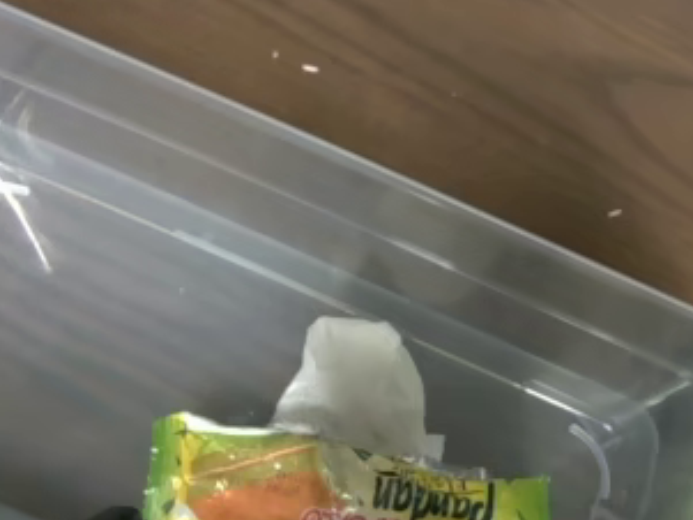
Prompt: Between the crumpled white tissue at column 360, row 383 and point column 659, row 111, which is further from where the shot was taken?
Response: Point column 659, row 111 is the farther one.

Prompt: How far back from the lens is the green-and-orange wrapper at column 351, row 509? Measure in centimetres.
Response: It's roughly 24.4 centimetres from the lens.

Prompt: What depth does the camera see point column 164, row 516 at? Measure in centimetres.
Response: That's 25.1 centimetres.

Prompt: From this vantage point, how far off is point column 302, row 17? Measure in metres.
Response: Somewhere near 0.387 metres.

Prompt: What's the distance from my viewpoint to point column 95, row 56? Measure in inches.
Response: Looks like 9.7 inches.

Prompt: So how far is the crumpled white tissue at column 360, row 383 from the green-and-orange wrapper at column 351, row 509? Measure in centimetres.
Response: Approximately 4.5 centimetres.

